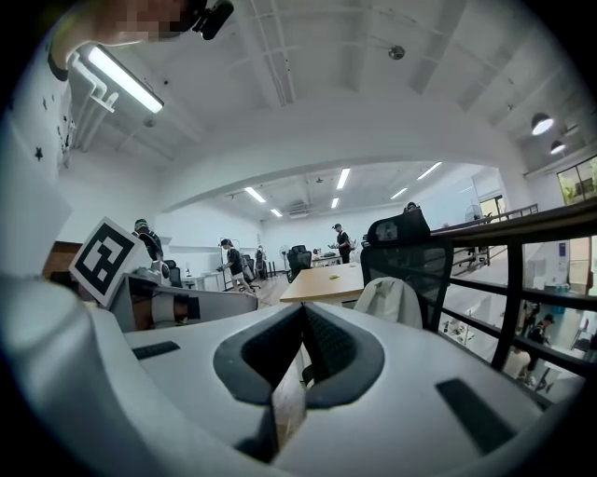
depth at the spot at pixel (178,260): 2.5 m
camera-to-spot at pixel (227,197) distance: 4.1 m
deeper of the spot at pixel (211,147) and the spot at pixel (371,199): The spot at pixel (371,199)
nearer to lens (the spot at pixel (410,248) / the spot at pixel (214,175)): The spot at pixel (410,248)
